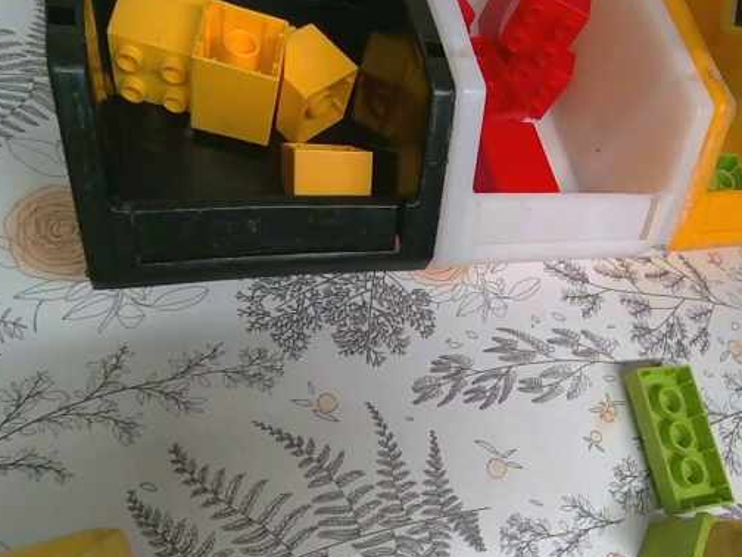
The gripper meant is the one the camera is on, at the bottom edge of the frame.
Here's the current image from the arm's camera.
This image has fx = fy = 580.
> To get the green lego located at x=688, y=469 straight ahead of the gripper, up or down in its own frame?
Down.
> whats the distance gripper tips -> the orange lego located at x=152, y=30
21.7 cm.
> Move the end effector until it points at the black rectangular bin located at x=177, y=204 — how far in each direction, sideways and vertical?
Left by 7.5 cm and up by 3.2 cm.
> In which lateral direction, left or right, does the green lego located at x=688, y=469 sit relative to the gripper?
Right.
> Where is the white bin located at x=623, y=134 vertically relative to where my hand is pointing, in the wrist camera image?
Up by 4.2 cm.
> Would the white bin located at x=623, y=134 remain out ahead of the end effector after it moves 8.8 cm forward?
Yes.
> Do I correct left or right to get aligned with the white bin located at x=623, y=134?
Right.
